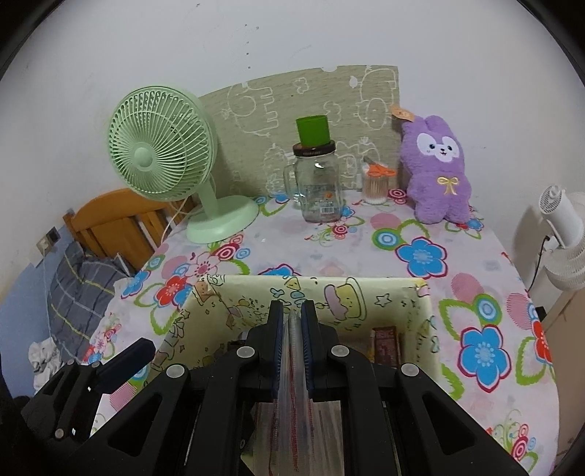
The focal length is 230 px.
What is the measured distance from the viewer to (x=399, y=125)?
37.4 centimetres

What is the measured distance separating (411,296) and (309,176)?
26.0cm

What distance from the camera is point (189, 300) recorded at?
176mm

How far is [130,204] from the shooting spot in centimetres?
60.1

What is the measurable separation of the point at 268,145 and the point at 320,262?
30.1 cm

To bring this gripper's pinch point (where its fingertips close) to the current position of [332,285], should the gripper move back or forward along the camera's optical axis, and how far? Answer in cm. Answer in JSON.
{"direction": "forward", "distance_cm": 3.7}

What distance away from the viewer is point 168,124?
0.246 metres

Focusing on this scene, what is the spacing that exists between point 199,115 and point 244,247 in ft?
0.761

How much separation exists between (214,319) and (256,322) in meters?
0.042

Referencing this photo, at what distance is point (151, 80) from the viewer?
0.362 metres

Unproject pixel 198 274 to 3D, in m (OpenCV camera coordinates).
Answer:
(-0.156, 0.039, 0.357)

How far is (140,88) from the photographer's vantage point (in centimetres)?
20.8

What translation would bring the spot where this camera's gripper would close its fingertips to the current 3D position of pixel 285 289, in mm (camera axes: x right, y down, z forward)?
(-5, -7, 47)

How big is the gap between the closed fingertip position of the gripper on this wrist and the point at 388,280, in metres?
0.076

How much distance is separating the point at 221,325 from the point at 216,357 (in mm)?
33

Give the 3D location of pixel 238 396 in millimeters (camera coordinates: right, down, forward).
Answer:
(-17, 48, 62)

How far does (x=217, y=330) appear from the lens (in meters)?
0.201

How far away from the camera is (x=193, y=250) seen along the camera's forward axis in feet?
1.360

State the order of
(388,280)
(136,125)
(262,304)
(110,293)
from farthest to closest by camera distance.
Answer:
(110,293) → (136,125) → (262,304) → (388,280)

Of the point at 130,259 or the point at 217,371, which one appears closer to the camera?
the point at 217,371

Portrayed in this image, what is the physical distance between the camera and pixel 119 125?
0.240 metres

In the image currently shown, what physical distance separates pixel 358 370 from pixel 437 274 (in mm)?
262

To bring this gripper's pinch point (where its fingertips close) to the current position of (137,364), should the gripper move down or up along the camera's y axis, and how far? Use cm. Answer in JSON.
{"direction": "down", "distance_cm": 4.0}

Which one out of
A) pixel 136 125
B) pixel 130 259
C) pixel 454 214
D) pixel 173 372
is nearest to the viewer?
pixel 173 372

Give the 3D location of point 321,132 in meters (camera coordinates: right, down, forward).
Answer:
(0.048, -0.184, 0.313)

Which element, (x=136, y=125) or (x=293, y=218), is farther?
(x=293, y=218)

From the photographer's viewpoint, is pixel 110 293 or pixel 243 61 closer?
pixel 243 61
